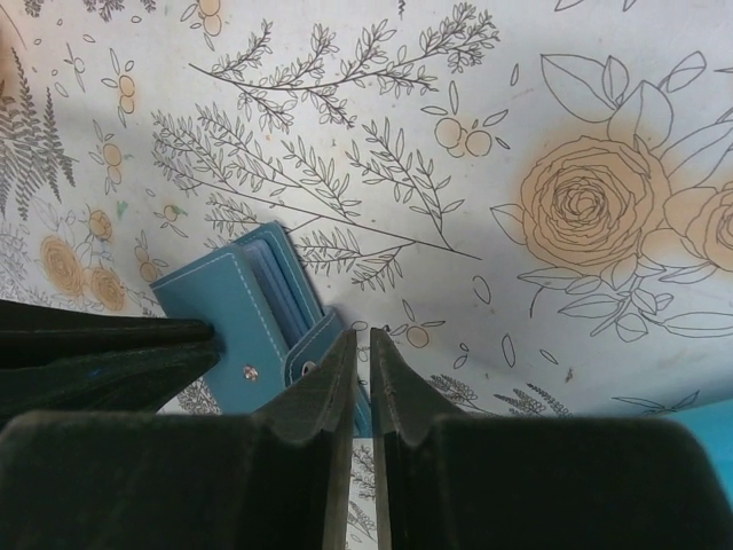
Q: Should you shift left or right to be lined up with the card holder at (214, 289)?
A: Left
Q: Work out how far the card holder at (214, 289) is from the camera's viewpoint. A rough figure will do.
A: 7 inches
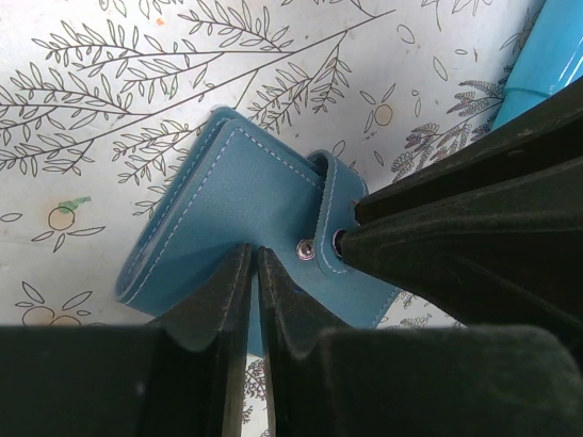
Q: Should you shift left or right to be lined up with the bright blue tube?
A: Right
Q: Work out how far the bright blue tube is from the camera's viewpoint. A rough figure will do.
A: 7 inches
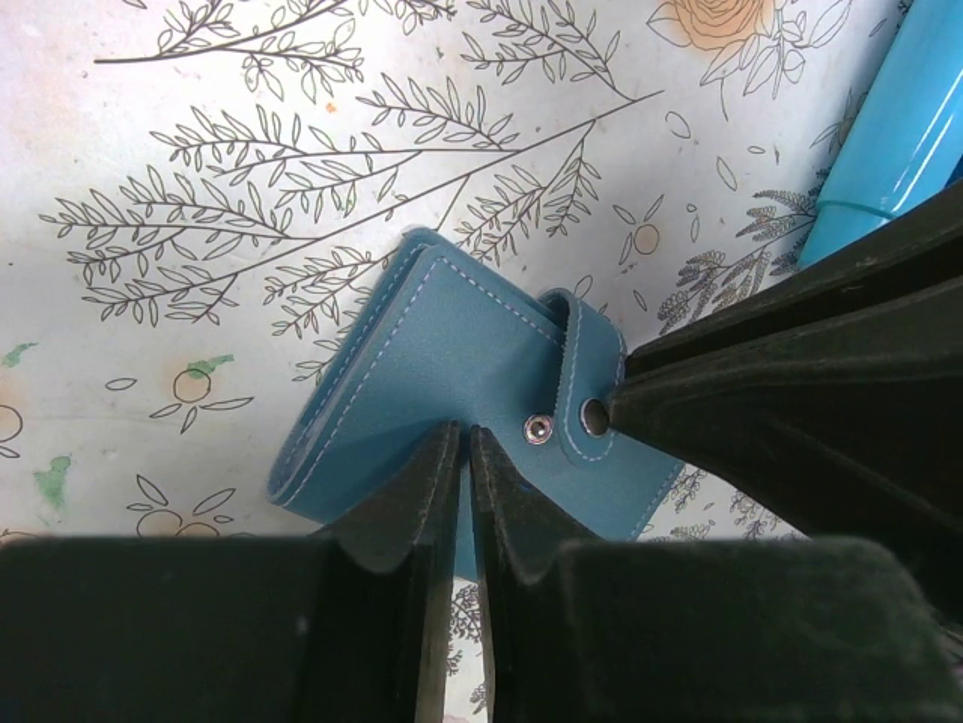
Q: Should you shift left or right to be lined up with the metal snap at (539, 425)?
A: Right
Q: Work out how far the bright blue tube at (900, 151) is from the camera's viewpoint. A rough figure will do.
A: 7 inches
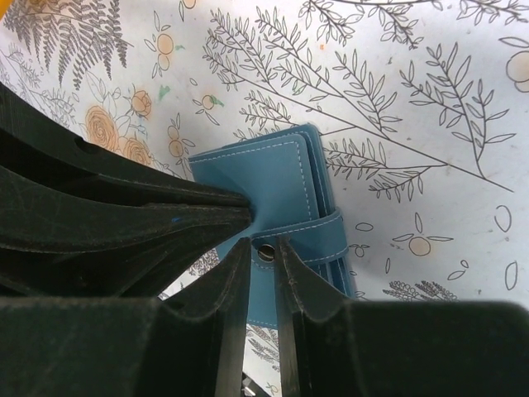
Q: Work out how far the card holder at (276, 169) is from the camera's viewpoint. A rough figure will do.
A: 6 inches
